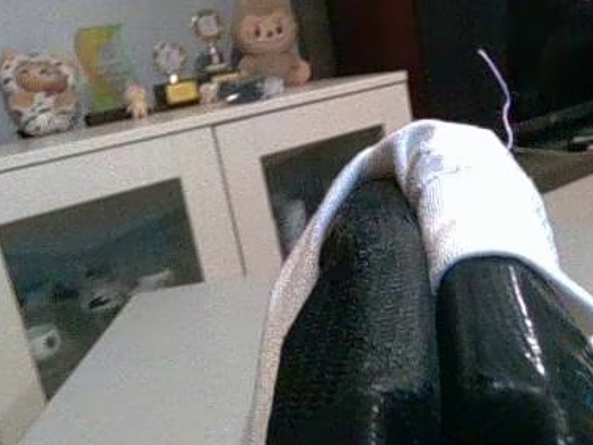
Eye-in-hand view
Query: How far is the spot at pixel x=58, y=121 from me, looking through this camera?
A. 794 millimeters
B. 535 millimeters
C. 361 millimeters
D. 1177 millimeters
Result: D
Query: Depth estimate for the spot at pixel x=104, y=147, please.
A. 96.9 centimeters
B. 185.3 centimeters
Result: A
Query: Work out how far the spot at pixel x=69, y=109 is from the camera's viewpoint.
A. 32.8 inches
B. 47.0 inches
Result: B
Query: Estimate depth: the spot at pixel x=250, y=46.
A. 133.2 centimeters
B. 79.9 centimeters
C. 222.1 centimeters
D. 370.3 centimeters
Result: A
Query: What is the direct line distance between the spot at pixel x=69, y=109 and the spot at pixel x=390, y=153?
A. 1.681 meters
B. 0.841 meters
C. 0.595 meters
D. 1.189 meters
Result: D
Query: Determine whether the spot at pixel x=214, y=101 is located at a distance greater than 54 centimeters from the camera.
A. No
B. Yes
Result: B
